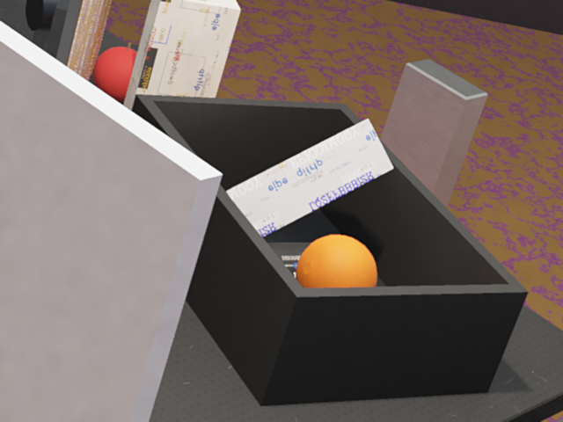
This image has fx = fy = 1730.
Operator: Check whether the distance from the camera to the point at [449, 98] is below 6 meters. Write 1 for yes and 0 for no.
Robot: 1
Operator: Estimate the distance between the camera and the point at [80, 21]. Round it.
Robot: That's 1.3 meters.
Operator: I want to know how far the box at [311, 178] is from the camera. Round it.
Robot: 1.7 meters or so.
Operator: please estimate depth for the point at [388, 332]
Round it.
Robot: About 1.6 meters.
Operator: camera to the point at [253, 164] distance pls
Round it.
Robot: Approximately 1.9 meters.
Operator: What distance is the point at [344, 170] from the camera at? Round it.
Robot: It's 1.7 meters away.
